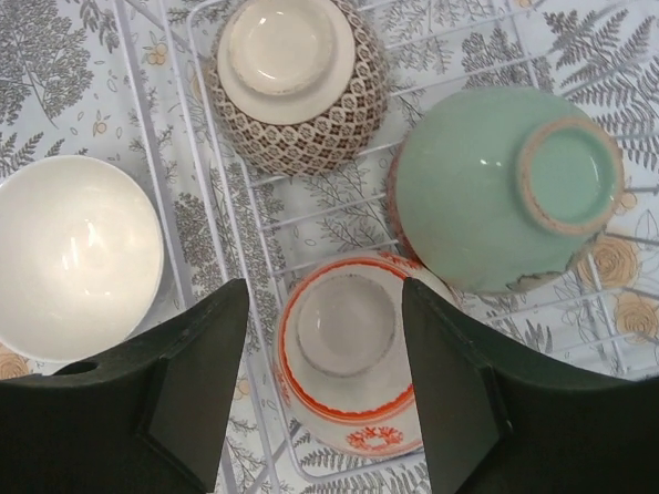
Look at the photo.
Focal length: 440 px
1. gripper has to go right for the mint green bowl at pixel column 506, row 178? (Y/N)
Y
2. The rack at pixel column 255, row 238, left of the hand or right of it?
left
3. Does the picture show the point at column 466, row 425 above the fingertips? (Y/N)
N
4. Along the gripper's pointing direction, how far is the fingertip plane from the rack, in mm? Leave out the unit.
108
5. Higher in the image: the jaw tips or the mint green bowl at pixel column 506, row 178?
the mint green bowl at pixel column 506, row 178
